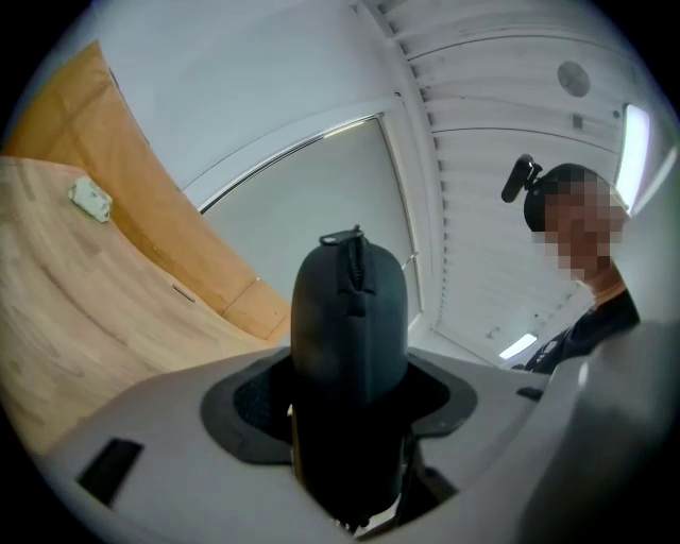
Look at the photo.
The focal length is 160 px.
### Give the pixel coordinates of the case. Not visible? Then just say unknown.
349,318

